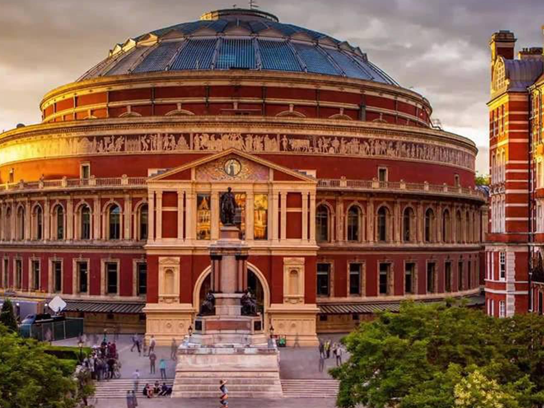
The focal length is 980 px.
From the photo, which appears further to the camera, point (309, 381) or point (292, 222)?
point (292, 222)

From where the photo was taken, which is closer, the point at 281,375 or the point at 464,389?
the point at 464,389

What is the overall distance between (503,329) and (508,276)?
17709 millimetres

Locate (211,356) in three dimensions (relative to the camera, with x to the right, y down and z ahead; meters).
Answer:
(-3.49, 8.83, 57.00)

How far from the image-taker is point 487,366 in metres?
39.9

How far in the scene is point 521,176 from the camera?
63805mm

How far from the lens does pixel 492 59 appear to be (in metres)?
68.0

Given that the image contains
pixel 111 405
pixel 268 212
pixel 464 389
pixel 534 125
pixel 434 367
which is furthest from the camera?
pixel 268 212

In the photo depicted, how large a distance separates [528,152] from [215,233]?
2378 cm

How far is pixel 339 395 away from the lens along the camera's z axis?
45.2m

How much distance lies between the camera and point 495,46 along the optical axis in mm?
67641

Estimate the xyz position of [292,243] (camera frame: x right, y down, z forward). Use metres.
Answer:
(1.55, 3.01, 74.23)

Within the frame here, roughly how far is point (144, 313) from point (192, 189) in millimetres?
11895

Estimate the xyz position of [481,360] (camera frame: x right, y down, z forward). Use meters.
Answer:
(9.09, 6.79, 43.06)

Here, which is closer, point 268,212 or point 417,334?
point 417,334

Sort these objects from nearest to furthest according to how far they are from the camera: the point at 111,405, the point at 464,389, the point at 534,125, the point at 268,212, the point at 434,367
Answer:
1. the point at 464,389
2. the point at 434,367
3. the point at 111,405
4. the point at 534,125
5. the point at 268,212

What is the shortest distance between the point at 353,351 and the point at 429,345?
11.8 feet

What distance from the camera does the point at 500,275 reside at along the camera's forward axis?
64584mm

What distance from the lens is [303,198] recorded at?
74.2m

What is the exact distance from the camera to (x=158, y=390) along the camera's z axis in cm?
5482

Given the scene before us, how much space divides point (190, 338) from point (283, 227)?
16947 mm

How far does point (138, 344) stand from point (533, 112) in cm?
3153

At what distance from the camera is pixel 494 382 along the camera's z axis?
116ft
